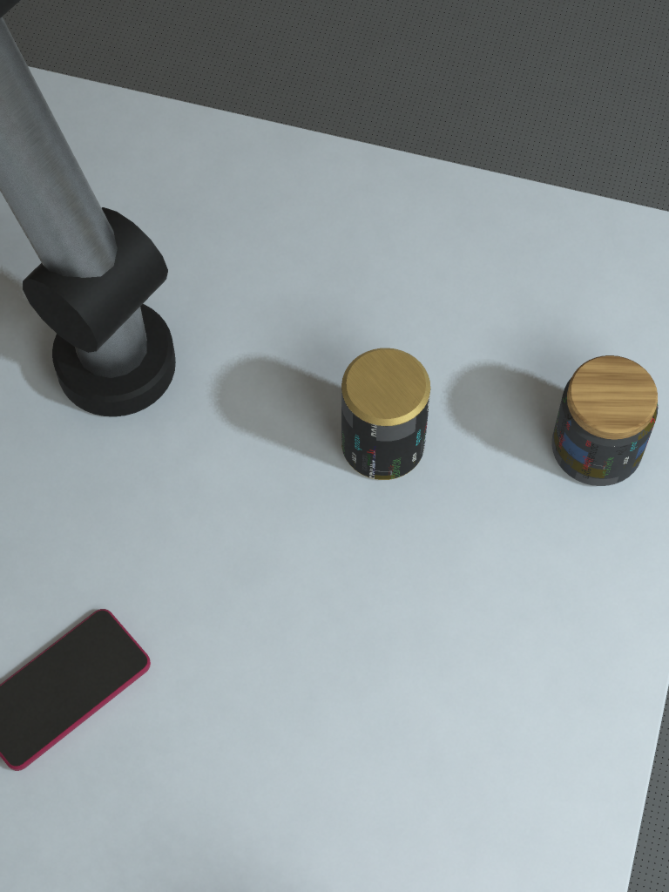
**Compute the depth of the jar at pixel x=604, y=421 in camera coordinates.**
4.4 feet

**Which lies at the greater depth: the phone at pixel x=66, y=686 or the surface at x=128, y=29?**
the surface at x=128, y=29

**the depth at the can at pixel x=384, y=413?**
4.4 feet

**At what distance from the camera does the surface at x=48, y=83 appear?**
5.4 feet

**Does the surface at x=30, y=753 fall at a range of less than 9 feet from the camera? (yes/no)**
yes

